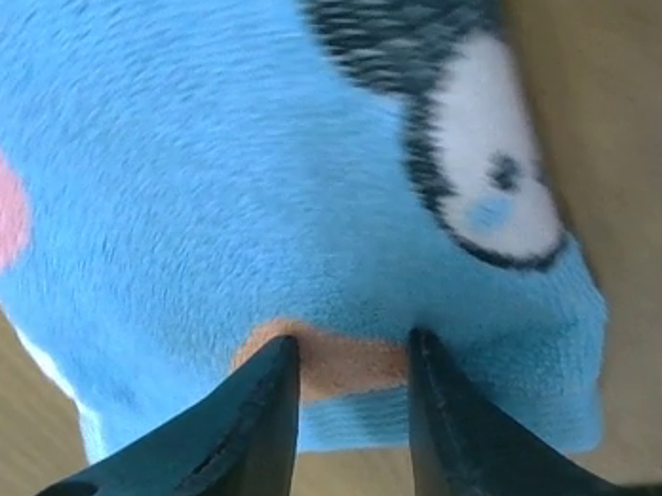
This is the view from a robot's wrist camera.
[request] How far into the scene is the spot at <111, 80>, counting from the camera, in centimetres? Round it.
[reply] 13 centimetres
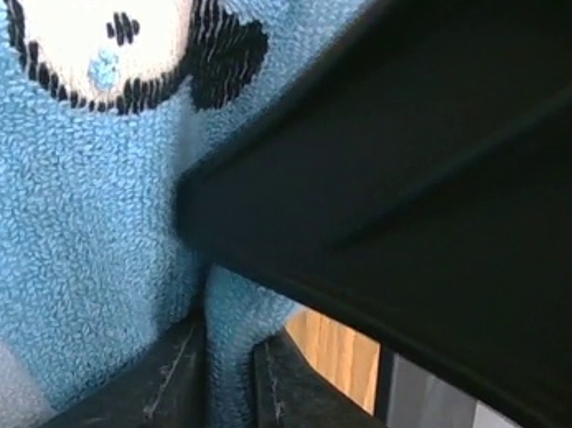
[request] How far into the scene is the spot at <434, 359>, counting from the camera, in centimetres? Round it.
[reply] 9 centimetres
